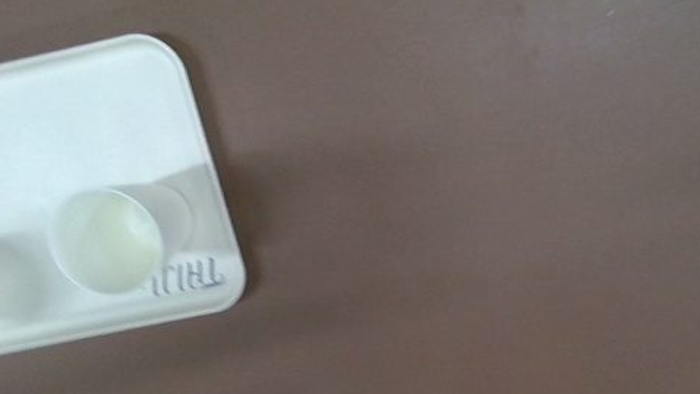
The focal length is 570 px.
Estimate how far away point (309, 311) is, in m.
0.481
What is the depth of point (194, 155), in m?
0.440
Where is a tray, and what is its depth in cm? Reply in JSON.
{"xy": [81, 120], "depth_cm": 43.5}
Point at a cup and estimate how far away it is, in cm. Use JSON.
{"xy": [109, 238], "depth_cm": 43.0}
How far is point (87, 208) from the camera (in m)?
0.416
